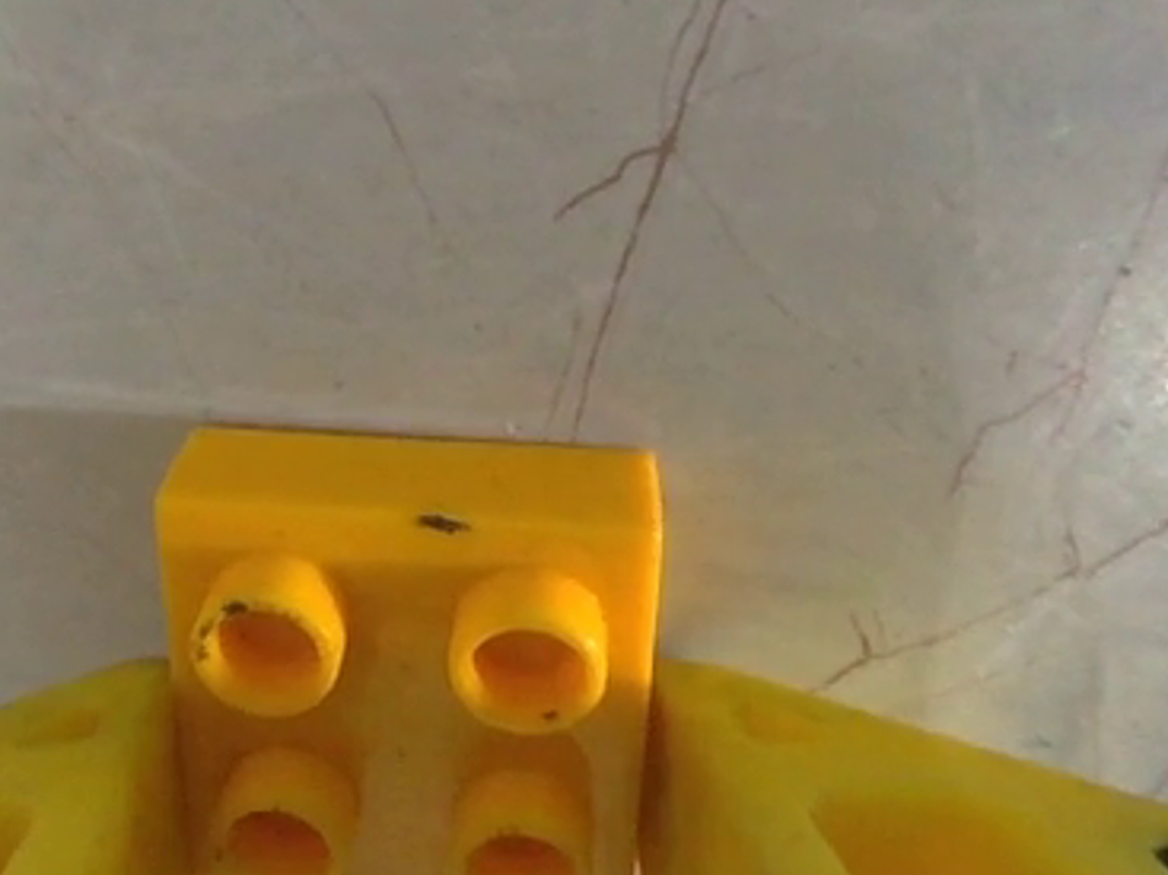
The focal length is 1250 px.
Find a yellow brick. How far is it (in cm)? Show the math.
Position in the image: (408, 714)
Opposite edges: (176, 720), (647, 720)
Size in the image = 647 - 176 = 471 px
Physical size ~ 3.1 cm
Distance from the camera = focal length * physical size / size in the image = 1250 * 3.1 / 471 = 8.2 cm
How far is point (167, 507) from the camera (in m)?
0.08
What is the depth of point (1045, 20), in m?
0.07
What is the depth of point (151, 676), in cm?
8.5
